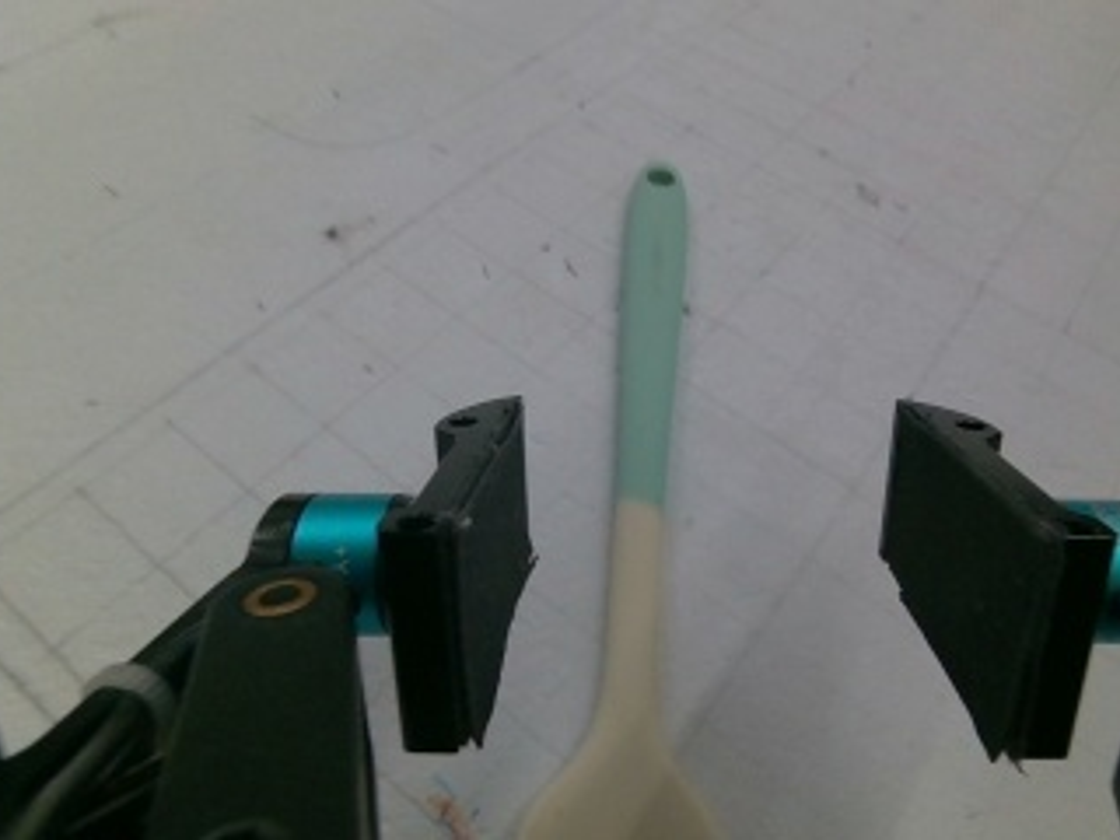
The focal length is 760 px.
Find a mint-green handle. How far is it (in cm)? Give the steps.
Pixel: (652, 295)
Edge pixels: (622, 334), (678, 336)
Size in the image = sqrt((678 - 622)^2 + (336 - 334)^2) = 56 px
Real size ≈ 1.3 cm
Depth = focal length * real size / size in the image = 760 * 1.3 / 56 = 17.6 cm
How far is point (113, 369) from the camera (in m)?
0.16
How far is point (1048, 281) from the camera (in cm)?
20.6
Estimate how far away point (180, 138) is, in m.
0.20
